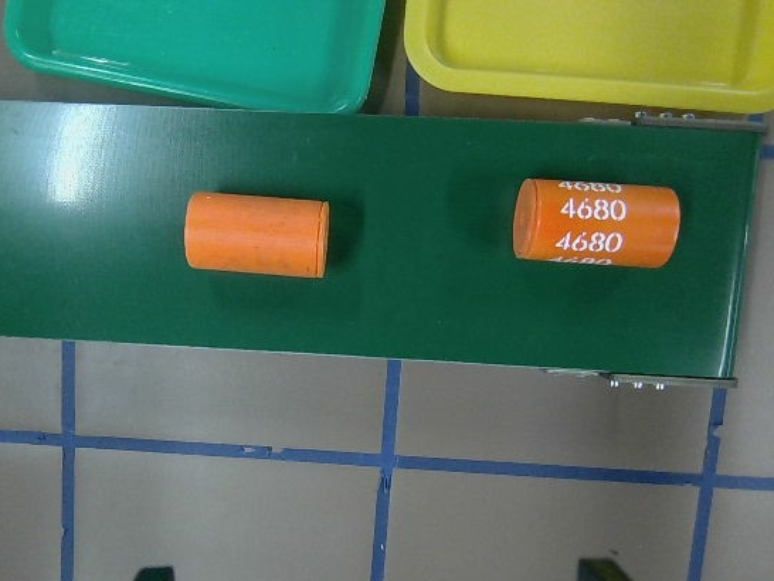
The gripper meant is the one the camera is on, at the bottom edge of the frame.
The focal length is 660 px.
> I'm trying to aim at the green tray seen at [54, 201] — tell me the sideways and up/down shift.
0.182 m to the left; 0.116 m up
> In the approach direction, what's the distance between the fingertips and the green tray seen at [54, 201]?
0.269 m
